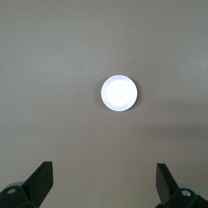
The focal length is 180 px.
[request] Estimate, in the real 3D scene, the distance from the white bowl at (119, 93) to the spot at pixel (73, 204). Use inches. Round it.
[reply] About 19in
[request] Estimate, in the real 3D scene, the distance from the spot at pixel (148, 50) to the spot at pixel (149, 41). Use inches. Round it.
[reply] About 1in
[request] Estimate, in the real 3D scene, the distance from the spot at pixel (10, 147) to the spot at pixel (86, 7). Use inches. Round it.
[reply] About 24in
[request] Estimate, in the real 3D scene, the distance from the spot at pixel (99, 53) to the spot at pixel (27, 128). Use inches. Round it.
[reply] About 16in
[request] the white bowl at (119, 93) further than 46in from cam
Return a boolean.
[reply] False
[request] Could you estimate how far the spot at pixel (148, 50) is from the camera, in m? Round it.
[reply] About 0.60m
